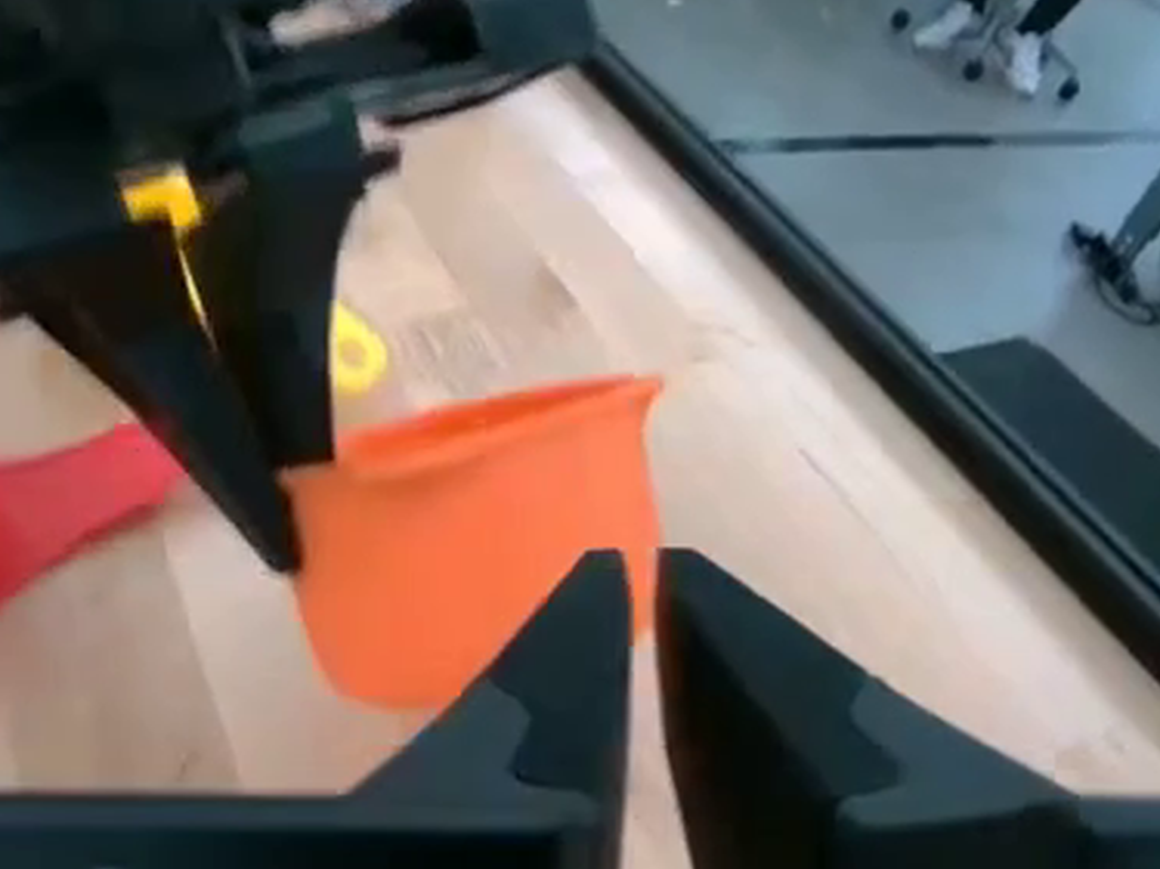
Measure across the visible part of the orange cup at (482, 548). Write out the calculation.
Actual size ~ 7.0 cm
Opposite edges: (299, 584), (654, 516)
Apparent size = sqrt((654 - 299)**2 + (584 - 516)**2) = 361 px
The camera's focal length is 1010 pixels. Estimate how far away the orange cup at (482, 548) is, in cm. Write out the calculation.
Depth = focal length * actual size / apparent size = 1010 * 7.0 / 361 = 19.6 cm
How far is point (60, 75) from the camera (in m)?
0.16
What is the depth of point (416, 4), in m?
0.19
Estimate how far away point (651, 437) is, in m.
0.38
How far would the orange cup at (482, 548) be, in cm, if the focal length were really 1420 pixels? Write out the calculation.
Depth = focal length * actual size / apparent size = 1420 * 7.0 / 361 = 27.5 cm
